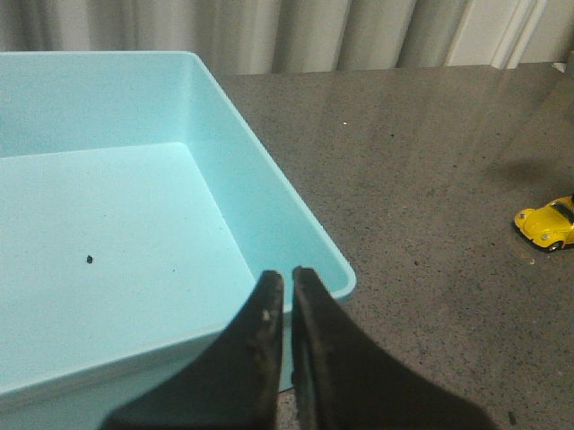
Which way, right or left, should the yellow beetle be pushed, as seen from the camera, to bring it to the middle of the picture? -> left
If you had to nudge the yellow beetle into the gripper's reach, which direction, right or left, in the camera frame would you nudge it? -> left
